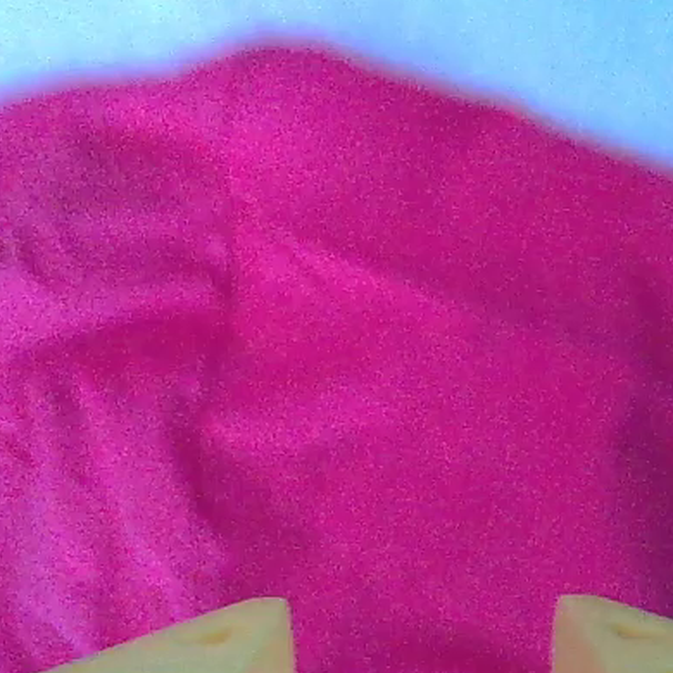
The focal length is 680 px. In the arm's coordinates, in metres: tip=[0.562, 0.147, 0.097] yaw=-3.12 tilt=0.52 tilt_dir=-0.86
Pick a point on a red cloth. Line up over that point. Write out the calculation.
Red cloth: pixel (292, 323)
Spot straight below the gripper: (525, 501)
Offset right in the picture ≈ -0.061 m
Offset up in the picture ≈ 0.044 m
Picture right, in the arm's axes = (cos(yaw), sin(yaw)) = (cos(-3.12), sin(-3.12)) = (-1.000, -0.022)
Picture up, in the arm's axes = (-sin(yaw), cos(yaw)) = (0.022, -1.000)
Move = offset right × picture right + offset up × picture up = -0.061 × (-1.000, -0.022) + 0.044 × (0.022, -1.000) = (0.062, -0.043) m
Target = tip + move = (0.562, 0.147) + (0.062, -0.043) = (0.624, 0.104) m
Length of the move = √(0.062² + (-0.043)²) = 0.075 m
Lined up before the move (within 0.02 m)? 0.075 ≥ 0.02, so no
